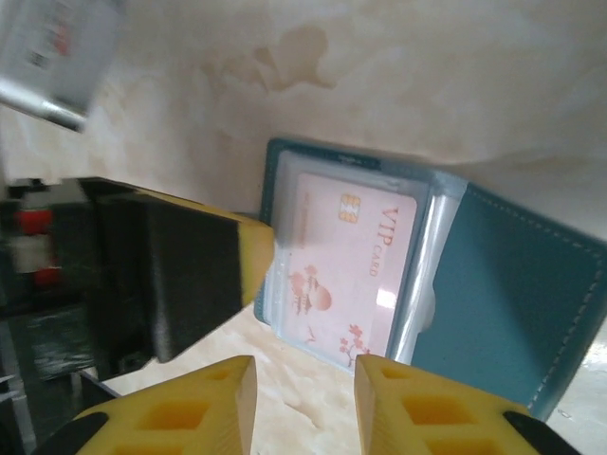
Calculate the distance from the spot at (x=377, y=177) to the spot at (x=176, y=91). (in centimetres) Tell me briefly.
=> ~13.0 cm
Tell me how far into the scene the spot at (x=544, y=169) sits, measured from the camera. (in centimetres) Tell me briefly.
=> 12.9 cm, roughly.
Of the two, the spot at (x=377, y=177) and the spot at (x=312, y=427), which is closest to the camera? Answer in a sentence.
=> Pretty sure it's the spot at (x=377, y=177).
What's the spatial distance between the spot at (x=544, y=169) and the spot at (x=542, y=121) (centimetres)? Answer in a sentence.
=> They're about 1.6 cm apart.
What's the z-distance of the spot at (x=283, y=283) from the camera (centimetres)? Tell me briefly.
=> Estimated at 18.7 cm.
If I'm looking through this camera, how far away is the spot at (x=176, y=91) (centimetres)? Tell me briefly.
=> About 21.0 cm from the camera.
